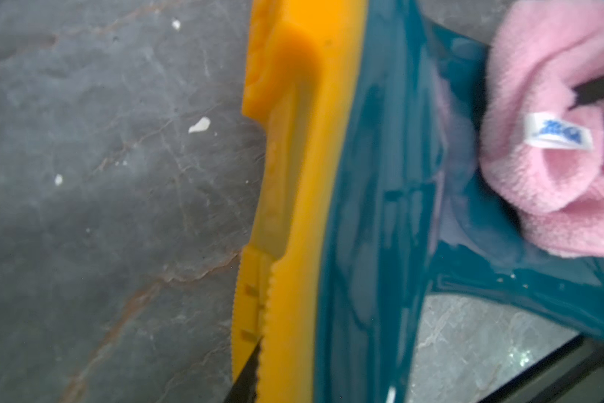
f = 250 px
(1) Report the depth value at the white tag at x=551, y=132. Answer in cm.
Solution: 12.2 cm.
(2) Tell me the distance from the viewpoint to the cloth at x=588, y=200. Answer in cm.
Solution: 12.7 cm.
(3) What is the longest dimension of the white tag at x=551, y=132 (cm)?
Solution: 3.1 cm.
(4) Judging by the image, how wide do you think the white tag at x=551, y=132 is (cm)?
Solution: 1.5 cm.
